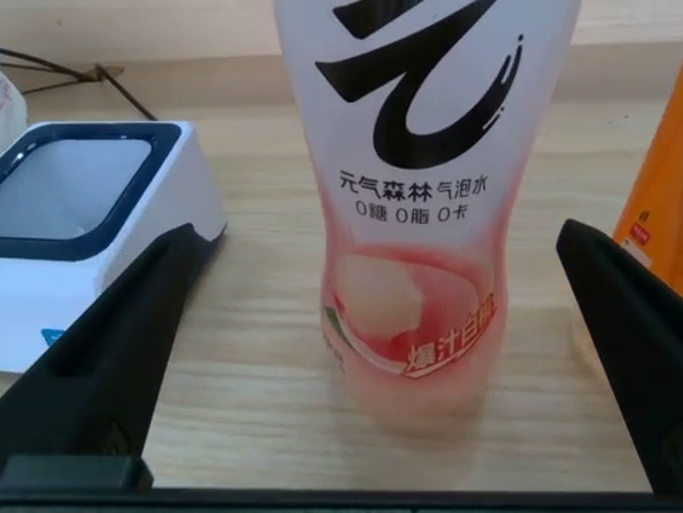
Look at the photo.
[request] How far away from the viewer does the surface at <679, 411> sit in cm?
[reply] 7.6 centimeters
[request] Say the depth of the surface at <312, 29>. In cm, please.
[reply] 8.6 centimeters
[request] Distance from camera to the surface at <49, 161>: does it exceed 30 centimeters? True or false?
[reply] False
[request] what is distance of the surface at <682, 227> to the camera
In cm, please.
[reply] 13.2 centimeters
[request] From the camera, how far is the surface at <107, 173> in cm?
[reply] 20.8 centimeters
[request] I'd like to know which is nearer the camera: the surface at <106, 325> or the surface at <215, 241>.
[reply] The surface at <106, 325>
